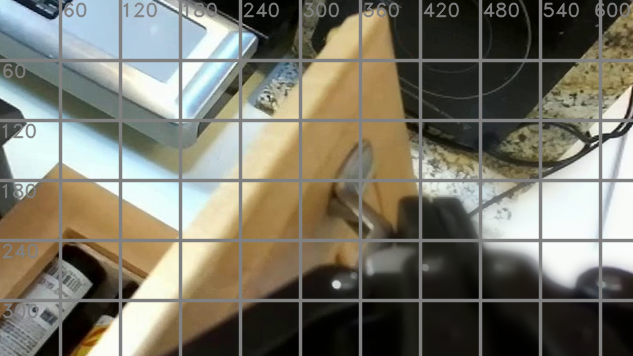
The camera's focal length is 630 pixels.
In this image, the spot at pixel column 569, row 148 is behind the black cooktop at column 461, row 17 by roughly 15.2 cm.
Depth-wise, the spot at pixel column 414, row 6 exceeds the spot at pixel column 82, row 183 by 26.2 cm.
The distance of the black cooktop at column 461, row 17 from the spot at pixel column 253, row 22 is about 27.7 cm.
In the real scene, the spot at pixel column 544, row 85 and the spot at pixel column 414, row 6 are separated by 17.9 cm, point to point.
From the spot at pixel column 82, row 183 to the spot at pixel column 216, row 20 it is 39.7 cm.
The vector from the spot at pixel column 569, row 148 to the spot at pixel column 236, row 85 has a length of 46.7 cm.
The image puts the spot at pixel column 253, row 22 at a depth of 83.9 cm.
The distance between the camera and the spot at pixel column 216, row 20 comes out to 81.0 cm.
